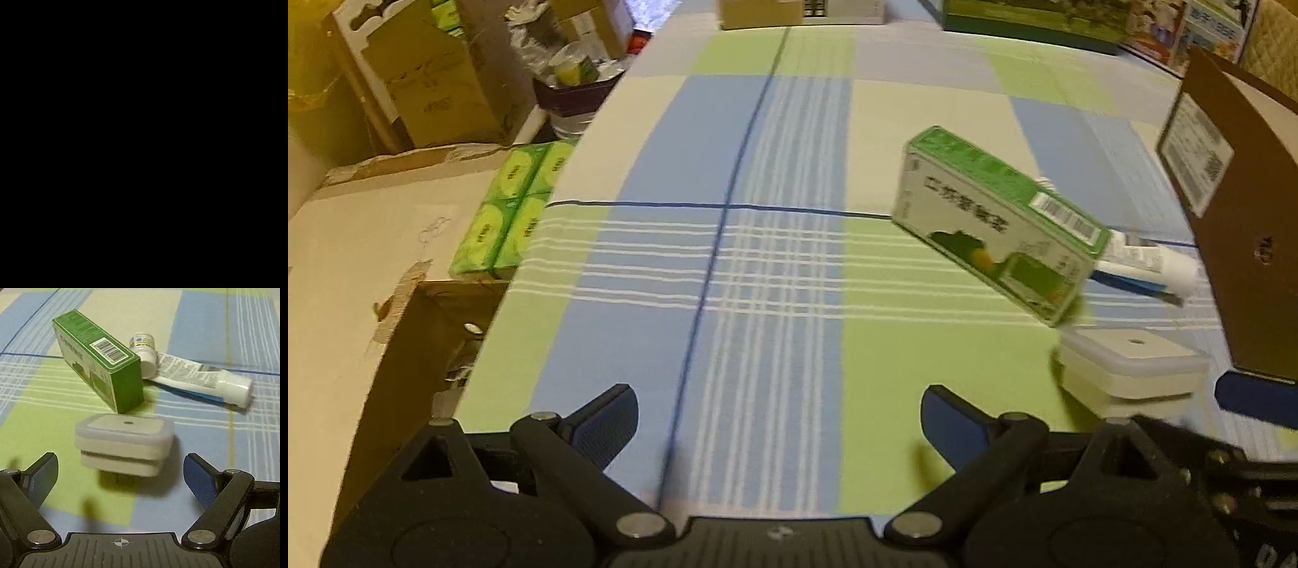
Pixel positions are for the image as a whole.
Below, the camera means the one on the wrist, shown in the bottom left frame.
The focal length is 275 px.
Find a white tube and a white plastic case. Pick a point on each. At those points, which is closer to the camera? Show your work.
White tube: pixel (202, 379), depth ≈ 24.5 cm
White plastic case: pixel (124, 444), depth ≈ 16.9 cm
Depths: 16.9 < 24.5
Closer: white plastic case
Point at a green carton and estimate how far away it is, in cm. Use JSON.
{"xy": [99, 360], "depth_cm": 22.5}
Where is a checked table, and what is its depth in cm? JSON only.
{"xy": [202, 312], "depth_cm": 35.6}
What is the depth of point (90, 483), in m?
0.208
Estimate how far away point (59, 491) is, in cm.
20.5
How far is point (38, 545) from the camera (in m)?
0.054
